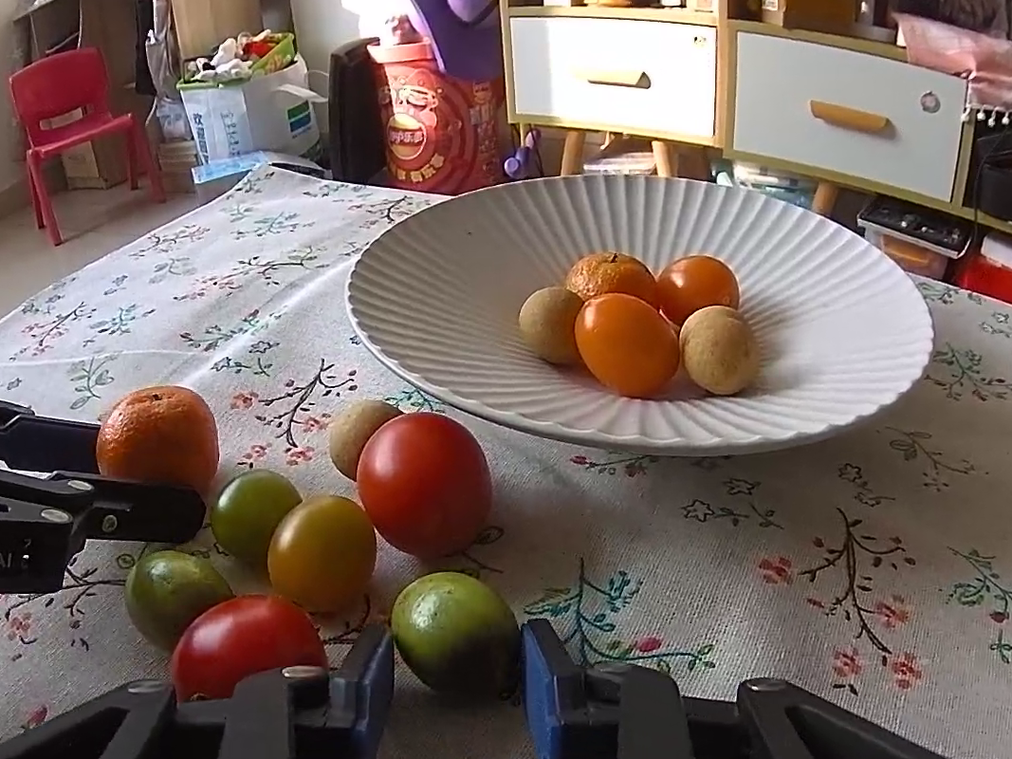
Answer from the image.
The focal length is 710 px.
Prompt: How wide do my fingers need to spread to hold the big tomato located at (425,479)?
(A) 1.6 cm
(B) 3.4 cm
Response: B

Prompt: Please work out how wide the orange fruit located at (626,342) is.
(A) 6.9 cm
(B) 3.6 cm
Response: B

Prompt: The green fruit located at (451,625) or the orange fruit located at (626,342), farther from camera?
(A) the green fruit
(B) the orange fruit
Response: B

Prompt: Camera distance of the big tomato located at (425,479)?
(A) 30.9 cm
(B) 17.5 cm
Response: B

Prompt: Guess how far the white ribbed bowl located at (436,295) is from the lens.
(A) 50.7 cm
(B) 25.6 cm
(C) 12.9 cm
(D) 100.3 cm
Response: B

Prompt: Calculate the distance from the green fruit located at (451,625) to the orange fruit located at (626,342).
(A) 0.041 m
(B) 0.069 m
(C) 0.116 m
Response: C

